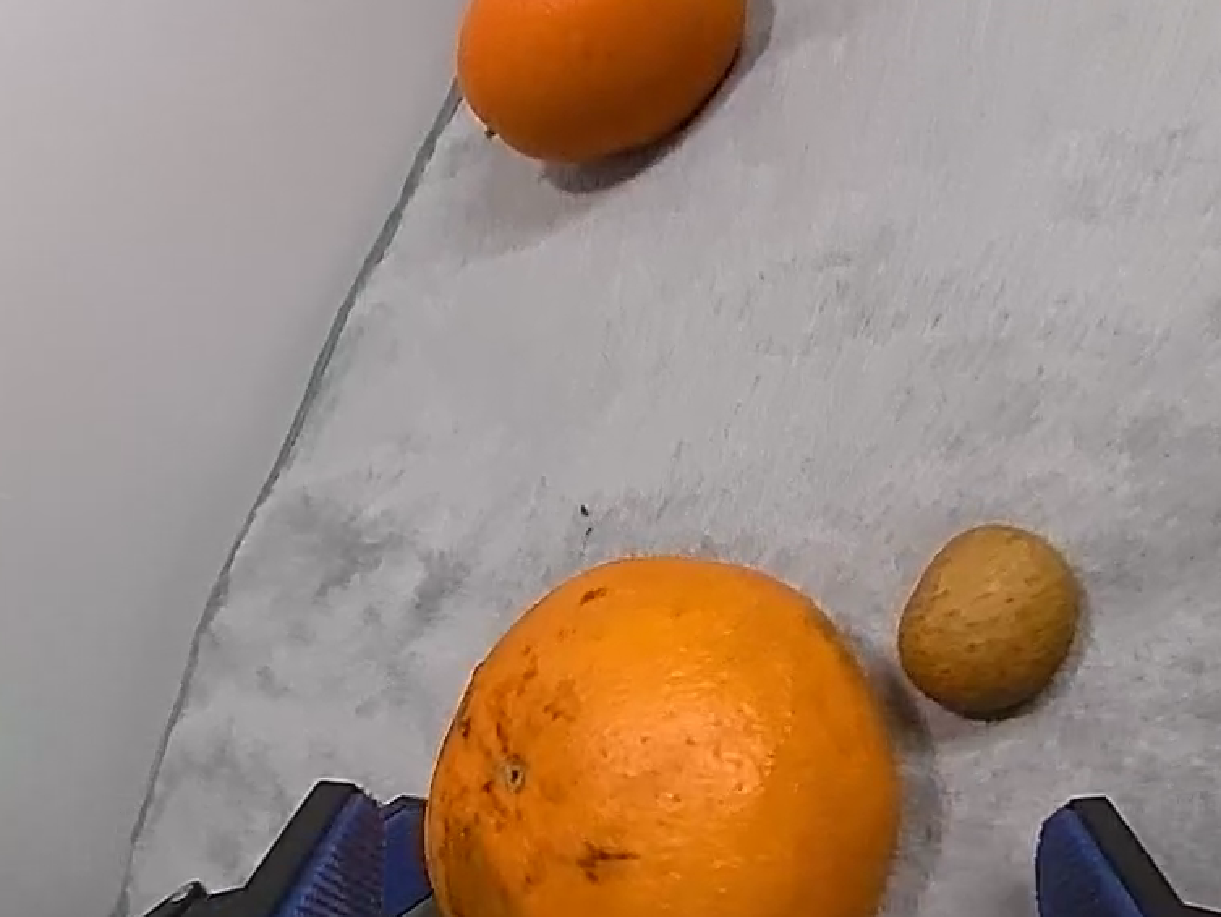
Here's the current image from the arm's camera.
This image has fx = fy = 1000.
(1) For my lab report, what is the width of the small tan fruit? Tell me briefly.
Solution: Looks like 2.4 cm.
